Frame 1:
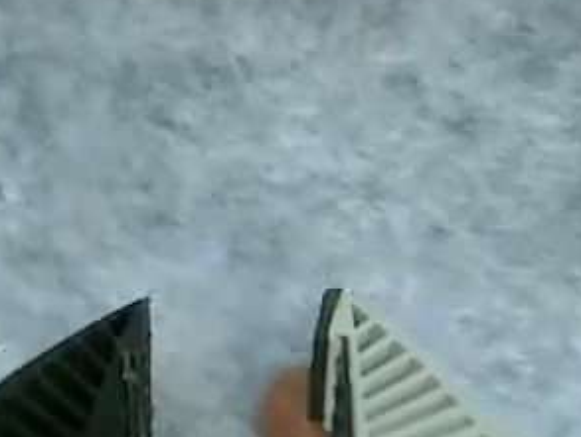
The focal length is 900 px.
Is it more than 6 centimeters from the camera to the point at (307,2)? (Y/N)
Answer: Y.
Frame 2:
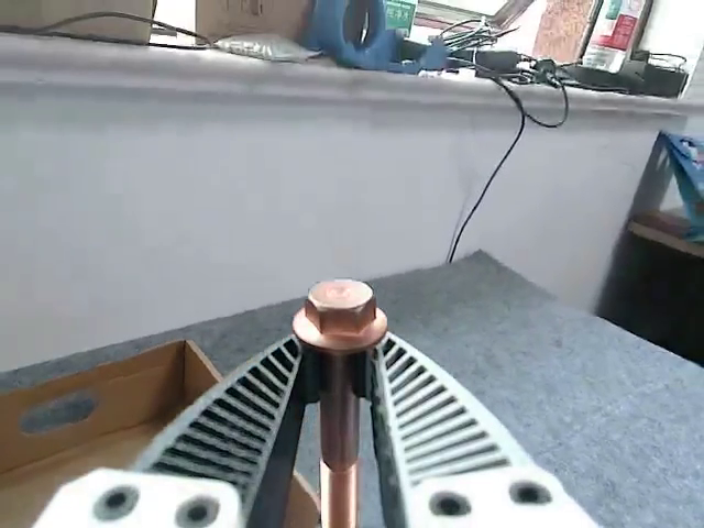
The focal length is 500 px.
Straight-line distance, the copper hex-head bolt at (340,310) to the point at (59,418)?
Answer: Roughly 31.5 centimeters.
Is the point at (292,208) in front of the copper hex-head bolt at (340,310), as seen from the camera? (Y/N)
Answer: N.
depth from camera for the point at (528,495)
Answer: Roughly 7.5 centimeters.
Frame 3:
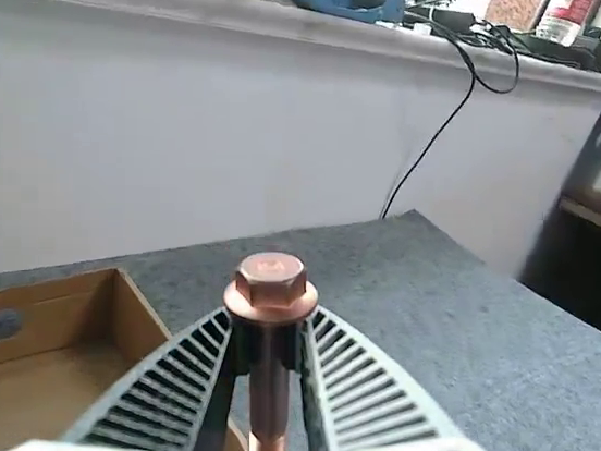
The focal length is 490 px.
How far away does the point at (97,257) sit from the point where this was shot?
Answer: Roughly 48.2 centimeters.
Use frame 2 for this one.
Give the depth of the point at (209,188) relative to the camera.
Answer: Roughly 47.0 centimeters.
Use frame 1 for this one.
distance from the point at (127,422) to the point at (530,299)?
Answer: Roughly 6.3 centimeters.
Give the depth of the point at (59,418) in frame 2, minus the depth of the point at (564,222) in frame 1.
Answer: 21.0 centimeters.
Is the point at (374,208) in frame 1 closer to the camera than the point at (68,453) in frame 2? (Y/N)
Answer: Y.
